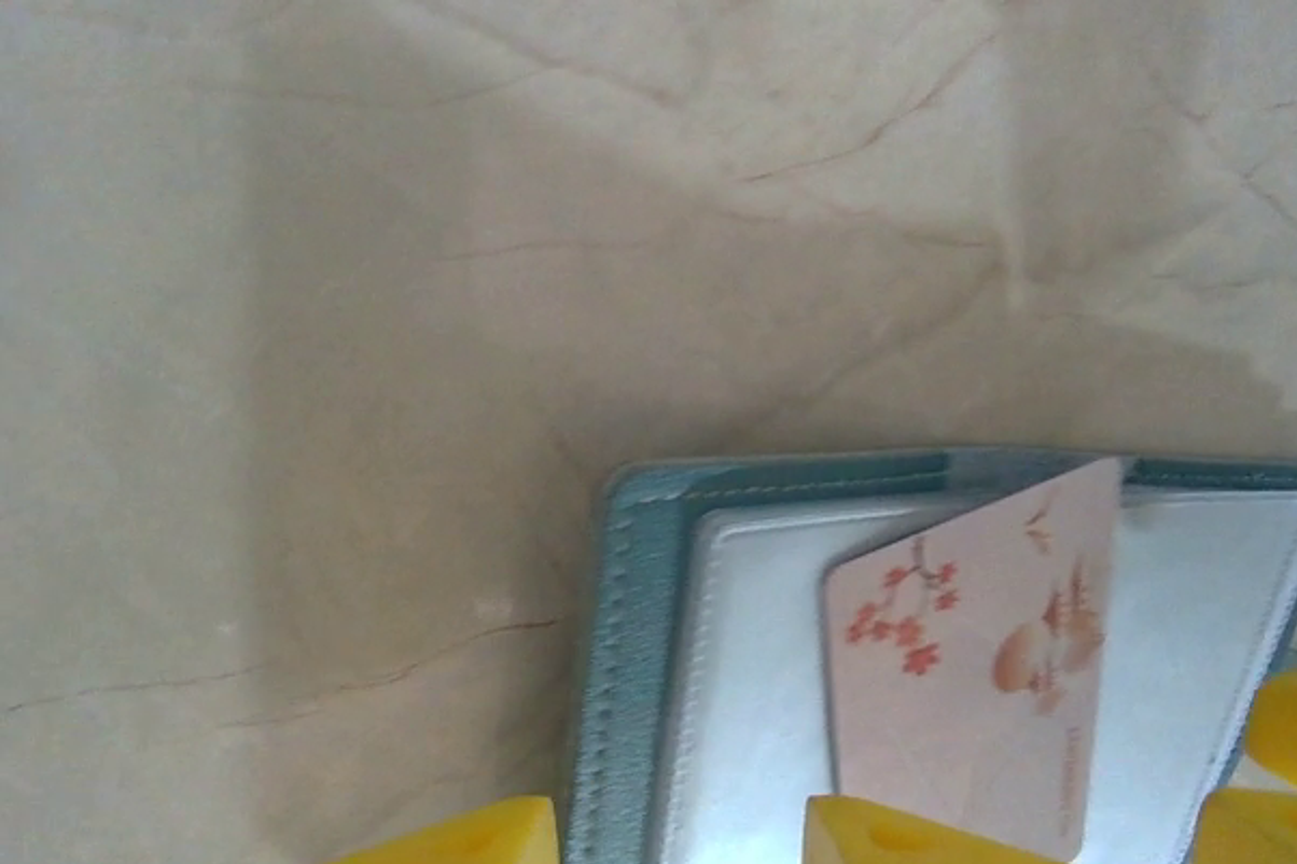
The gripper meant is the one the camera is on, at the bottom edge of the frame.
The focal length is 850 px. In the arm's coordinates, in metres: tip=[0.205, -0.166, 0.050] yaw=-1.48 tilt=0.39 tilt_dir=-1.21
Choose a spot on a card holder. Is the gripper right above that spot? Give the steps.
Card holder: pixel (658, 733)
Spot straight below the gripper: (628, 753)
Error right in the image ≈ 0.004 m
Error up in the image ≈ 0.001 m
Image right, in the arm's axes = (cos(yaw), sin(yaw)) = (cos(-1.48), sin(-1.48)) = (0.091, -0.996)
Image up, in the arm's axes = (-sin(yaw), cos(yaw)) = (0.996, 0.091)
Move = error right × image right + error up × image up = 0.004 × (0.091, -0.996) + 0.001 × (0.996, 0.091) = (0.001, -0.004) m
Goal = tip + move = (0.205, -0.166) + (0.001, -0.004) = (0.206, -0.170) m
Distance to move = √(0.001² + (-0.004)²) = 0.004 m
Lined up (within 0.02 m)? 0.004 < 0.02, so yes
